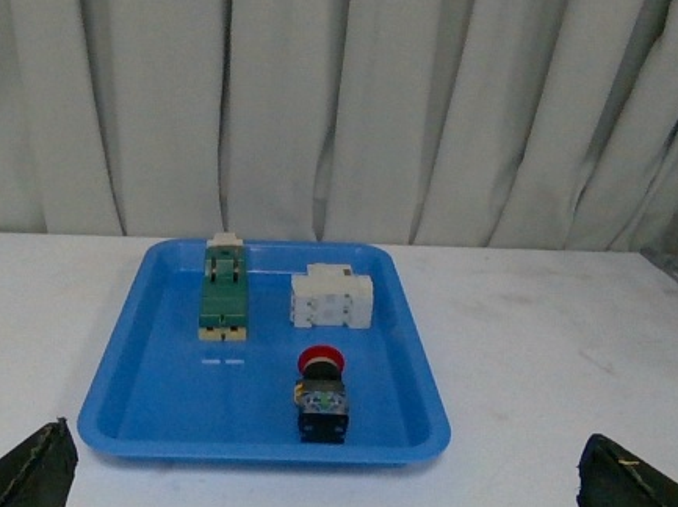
Advance the TCP 60 centimeters along its approach direction: would it remain short of the blue tray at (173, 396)?
no
side-to-side offset of the blue tray from fingertips
Give it in cm. No need to be exact.
left: 8 centimeters
